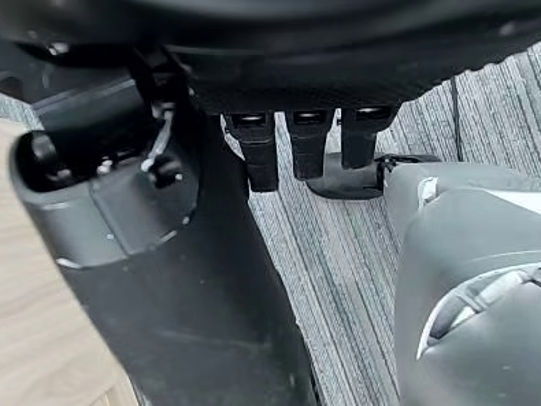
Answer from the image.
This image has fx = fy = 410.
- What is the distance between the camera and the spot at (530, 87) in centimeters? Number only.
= 55.8
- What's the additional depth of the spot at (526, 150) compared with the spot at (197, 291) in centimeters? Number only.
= 48.9
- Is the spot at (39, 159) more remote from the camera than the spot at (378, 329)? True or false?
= false
